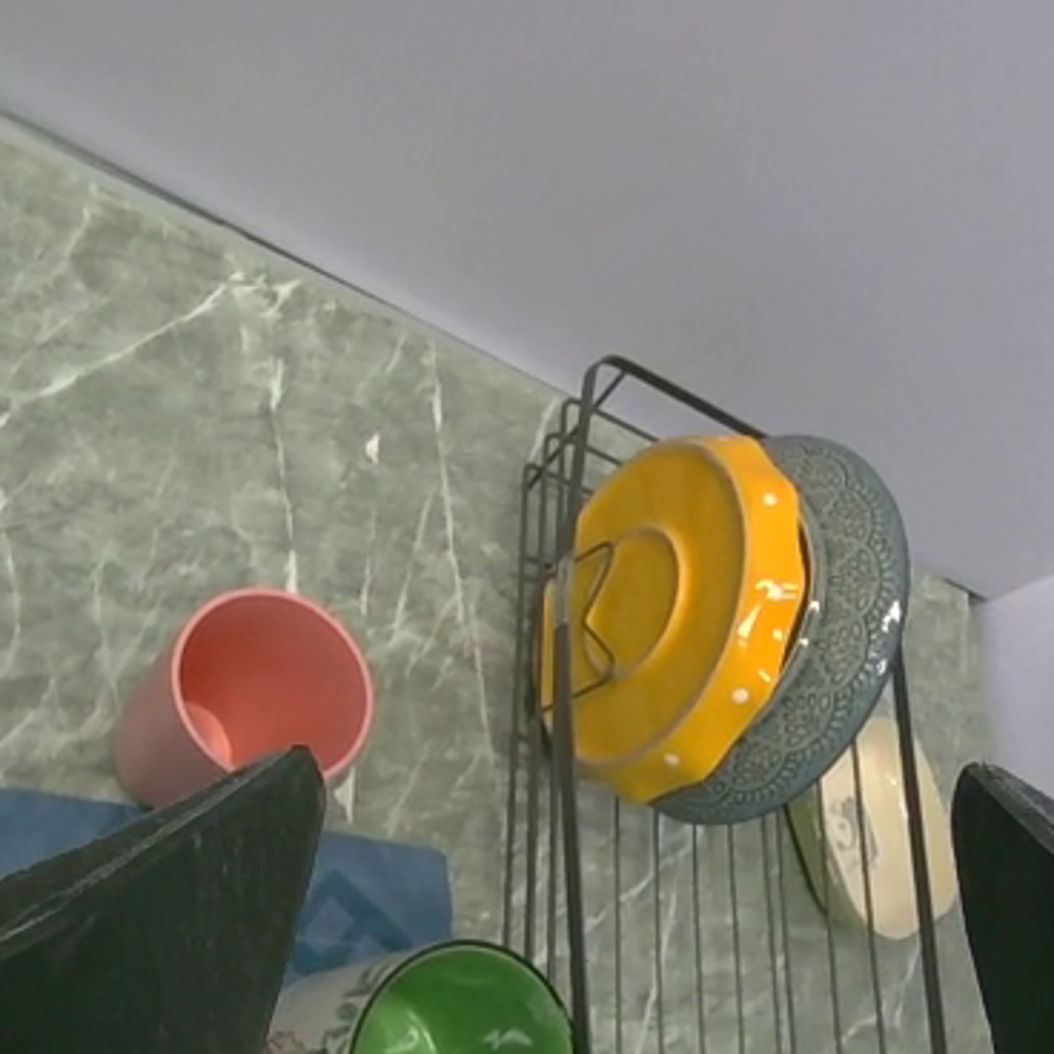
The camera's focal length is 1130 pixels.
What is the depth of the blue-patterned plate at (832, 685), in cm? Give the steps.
Actual span: about 18.7 cm
Edge pixels: (749, 817), (858, 458)
Span in the image = sqrt((858 - 749)^2 + (817 - 458)^2) = 375 px
Distance from the camera = focal length * actual span / span in the image = 1130 * 18.7 / 375 = 56.3 cm
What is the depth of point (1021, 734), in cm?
100.5
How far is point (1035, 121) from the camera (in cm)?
56.0
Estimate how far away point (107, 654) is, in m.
0.48
